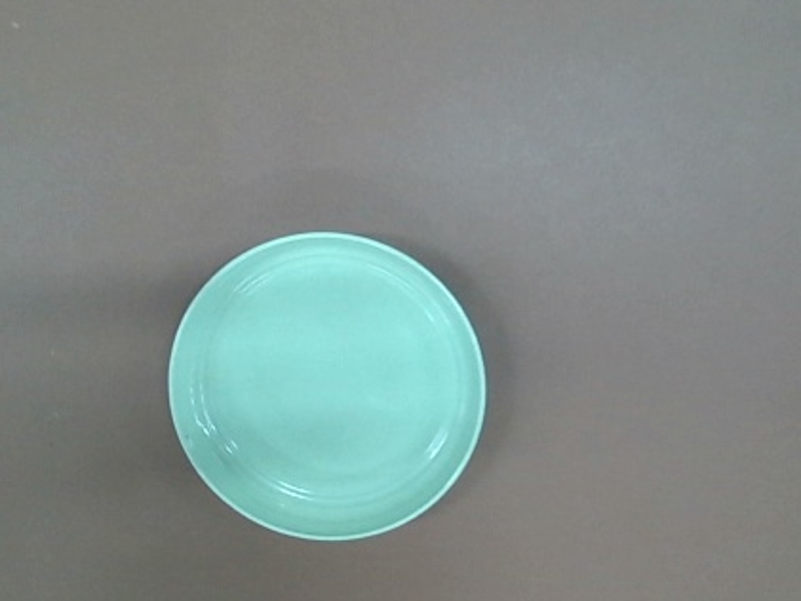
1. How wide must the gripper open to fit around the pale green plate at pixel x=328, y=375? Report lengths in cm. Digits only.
19.6
